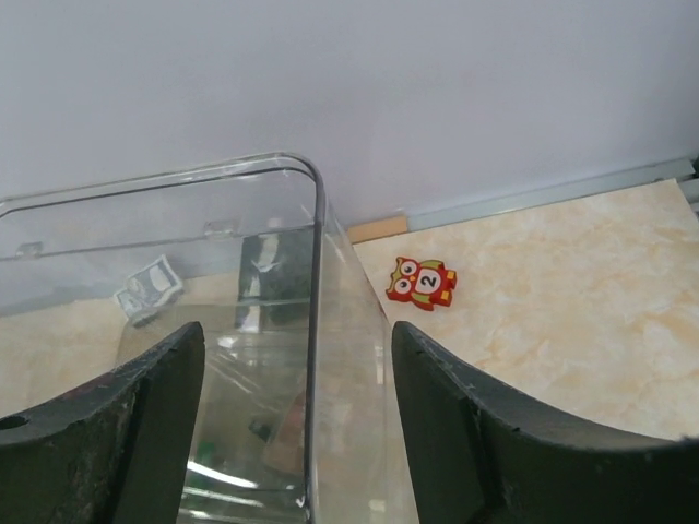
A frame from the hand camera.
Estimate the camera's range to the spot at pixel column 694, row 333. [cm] 45.5 cm.
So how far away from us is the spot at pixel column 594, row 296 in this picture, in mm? 494 mm.
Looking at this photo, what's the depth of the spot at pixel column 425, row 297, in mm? 519 mm.
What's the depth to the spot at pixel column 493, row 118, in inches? 19.4 in.
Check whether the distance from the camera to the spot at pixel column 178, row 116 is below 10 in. No.
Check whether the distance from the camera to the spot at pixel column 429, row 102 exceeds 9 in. Yes.
